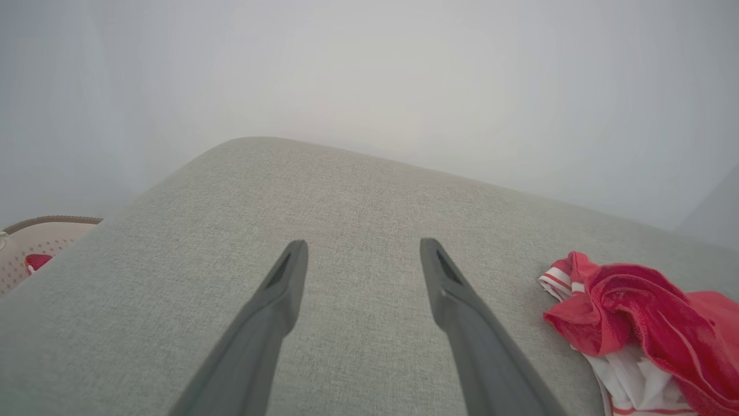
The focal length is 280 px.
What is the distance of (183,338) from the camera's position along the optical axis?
18.6 cm

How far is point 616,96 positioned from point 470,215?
1.562 ft

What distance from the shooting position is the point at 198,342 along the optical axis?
18.5 centimetres

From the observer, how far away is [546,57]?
499 millimetres

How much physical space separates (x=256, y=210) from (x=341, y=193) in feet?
0.308

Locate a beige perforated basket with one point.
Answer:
(40, 245)

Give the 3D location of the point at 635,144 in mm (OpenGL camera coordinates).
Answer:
(565, 116, -573)

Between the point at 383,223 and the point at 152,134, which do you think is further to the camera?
the point at 152,134

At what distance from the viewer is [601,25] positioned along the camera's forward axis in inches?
18.44

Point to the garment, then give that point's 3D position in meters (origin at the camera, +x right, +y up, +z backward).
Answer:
(646, 323), at (0.181, -0.081, -0.173)

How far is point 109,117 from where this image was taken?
0.606 meters

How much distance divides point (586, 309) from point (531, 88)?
45.9 cm

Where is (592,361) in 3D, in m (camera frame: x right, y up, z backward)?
(0.164, -0.119, -0.198)

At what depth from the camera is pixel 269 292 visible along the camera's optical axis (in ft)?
0.252

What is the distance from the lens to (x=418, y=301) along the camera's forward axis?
22.5 centimetres

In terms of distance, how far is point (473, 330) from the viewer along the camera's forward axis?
0.218 feet

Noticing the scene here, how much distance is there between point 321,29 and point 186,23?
0.251 metres

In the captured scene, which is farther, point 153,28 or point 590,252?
point 153,28

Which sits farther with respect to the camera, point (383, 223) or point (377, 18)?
point (377, 18)
